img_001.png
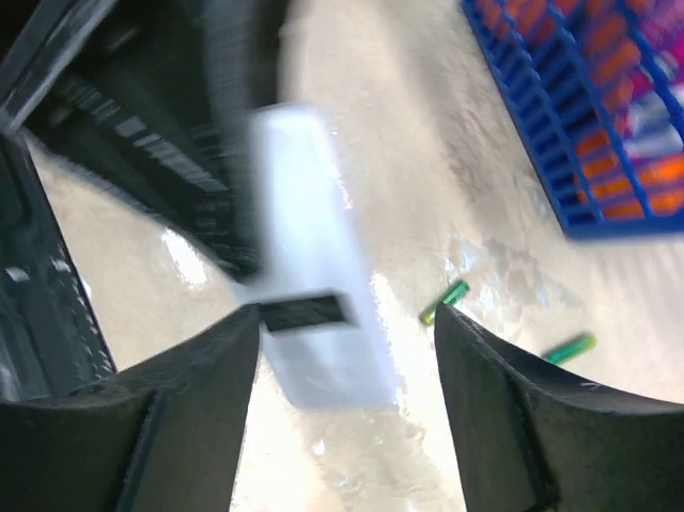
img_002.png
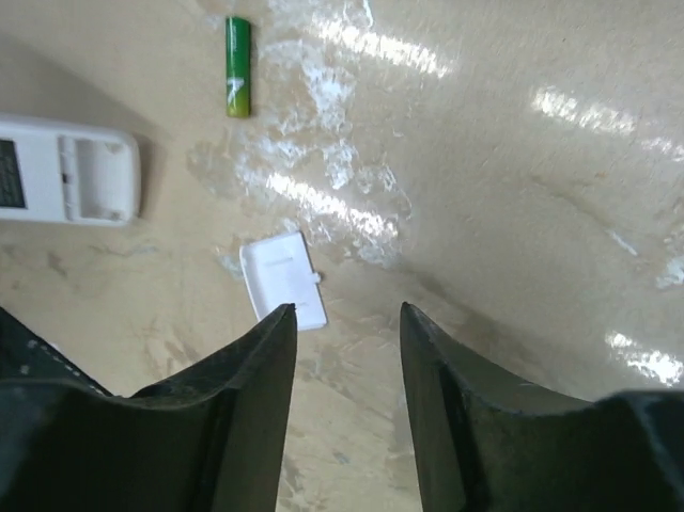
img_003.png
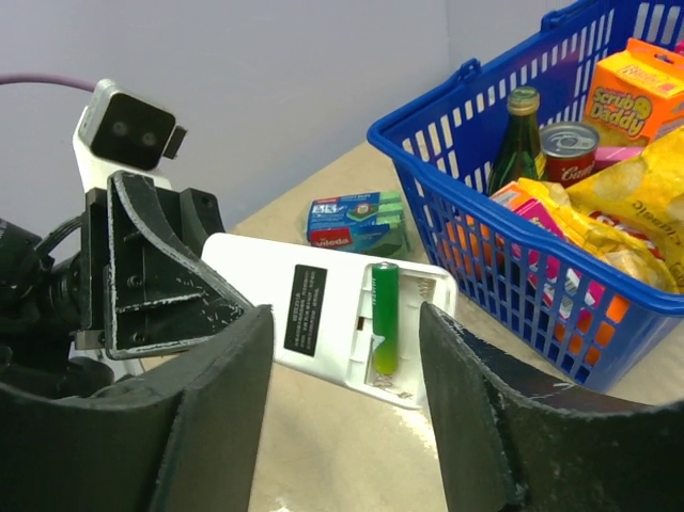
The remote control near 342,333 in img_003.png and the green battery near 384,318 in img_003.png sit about 2 cm from each other.
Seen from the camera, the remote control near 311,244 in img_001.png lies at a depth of 14 cm.
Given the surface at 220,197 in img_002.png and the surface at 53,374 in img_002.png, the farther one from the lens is the surface at 53,374 in img_002.png.
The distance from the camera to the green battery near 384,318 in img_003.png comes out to 15 cm.
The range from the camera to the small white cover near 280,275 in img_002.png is 21 cm.
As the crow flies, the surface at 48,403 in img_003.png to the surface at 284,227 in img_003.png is 61 cm.
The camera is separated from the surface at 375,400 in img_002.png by 20 cm.
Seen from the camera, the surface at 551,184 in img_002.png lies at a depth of 15 cm.
